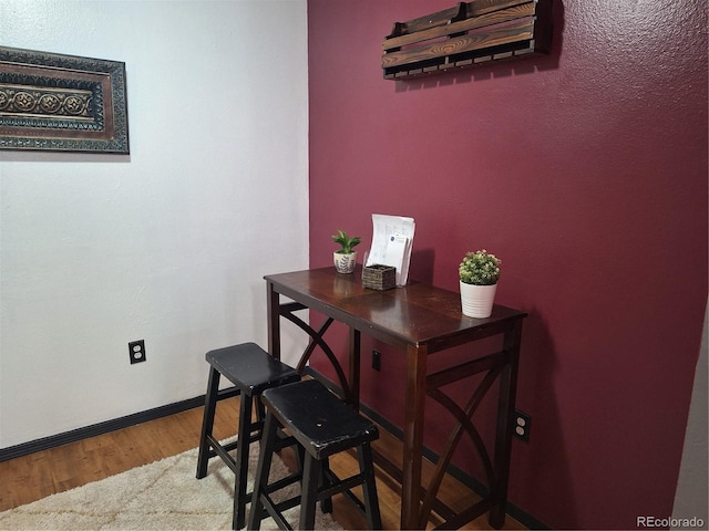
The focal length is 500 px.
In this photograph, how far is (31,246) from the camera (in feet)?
7.29

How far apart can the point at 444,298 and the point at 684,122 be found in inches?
37.1

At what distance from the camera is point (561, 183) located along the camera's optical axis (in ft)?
5.46

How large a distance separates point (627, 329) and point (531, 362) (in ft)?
1.26

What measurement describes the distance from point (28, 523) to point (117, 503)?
0.31 m

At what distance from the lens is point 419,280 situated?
227 cm

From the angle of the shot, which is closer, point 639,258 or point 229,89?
point 639,258

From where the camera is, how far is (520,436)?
1.90 metres

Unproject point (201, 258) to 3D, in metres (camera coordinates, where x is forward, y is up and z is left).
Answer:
(2.68, 0.04, 0.83)

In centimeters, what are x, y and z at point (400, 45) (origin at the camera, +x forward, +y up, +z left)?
(208, 92, -19)

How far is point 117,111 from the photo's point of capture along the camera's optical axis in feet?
7.59

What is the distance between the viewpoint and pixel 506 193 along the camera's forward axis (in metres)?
1.84

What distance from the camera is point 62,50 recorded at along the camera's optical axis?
7.11 ft

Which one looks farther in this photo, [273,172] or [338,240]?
[273,172]

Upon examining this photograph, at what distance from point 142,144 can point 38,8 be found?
2.17ft

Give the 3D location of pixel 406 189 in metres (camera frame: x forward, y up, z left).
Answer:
(2.28, 0.35, -0.24)

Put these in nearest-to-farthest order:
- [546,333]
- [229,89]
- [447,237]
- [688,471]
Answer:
[688,471] → [546,333] → [447,237] → [229,89]

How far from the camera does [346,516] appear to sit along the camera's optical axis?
6.39 ft

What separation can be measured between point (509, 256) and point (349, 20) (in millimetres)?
1462

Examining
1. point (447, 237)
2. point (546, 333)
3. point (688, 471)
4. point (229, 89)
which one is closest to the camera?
point (688, 471)

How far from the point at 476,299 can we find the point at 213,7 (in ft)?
6.58

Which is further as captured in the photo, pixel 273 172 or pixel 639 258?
pixel 273 172

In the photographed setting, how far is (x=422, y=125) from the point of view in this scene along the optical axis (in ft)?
7.08
